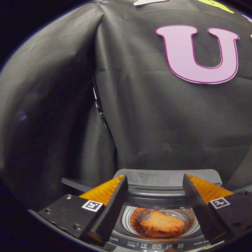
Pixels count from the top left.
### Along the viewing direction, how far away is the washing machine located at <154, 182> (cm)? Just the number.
30.1

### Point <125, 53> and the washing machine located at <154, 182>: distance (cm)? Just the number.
50.0

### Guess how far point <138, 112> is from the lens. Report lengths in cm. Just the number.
44.9

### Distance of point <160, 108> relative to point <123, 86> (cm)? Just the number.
17.4

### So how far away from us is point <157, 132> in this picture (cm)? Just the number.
47.8

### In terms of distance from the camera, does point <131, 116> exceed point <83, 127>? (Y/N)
Y

